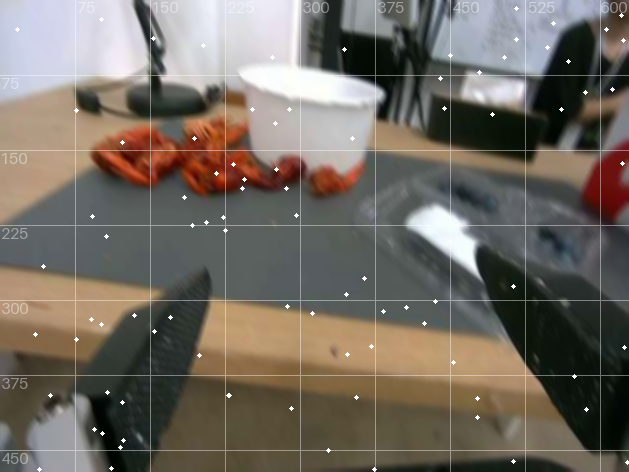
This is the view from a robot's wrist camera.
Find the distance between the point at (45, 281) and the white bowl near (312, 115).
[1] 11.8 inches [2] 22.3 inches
[1] 11.8 inches
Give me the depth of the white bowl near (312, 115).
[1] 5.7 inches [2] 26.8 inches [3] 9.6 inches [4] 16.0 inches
[4] 16.0 inches
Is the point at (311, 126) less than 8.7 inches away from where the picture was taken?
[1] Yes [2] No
[2] No
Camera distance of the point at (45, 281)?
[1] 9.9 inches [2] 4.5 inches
[1] 9.9 inches
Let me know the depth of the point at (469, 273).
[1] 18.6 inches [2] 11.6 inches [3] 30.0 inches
[2] 11.6 inches
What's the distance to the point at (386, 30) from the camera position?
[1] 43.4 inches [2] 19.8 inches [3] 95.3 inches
[3] 95.3 inches
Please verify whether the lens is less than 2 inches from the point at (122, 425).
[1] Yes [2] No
[2] No
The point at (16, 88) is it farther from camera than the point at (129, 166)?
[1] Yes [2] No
[1] Yes
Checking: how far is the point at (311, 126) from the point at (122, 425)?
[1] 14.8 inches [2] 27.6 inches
[1] 14.8 inches
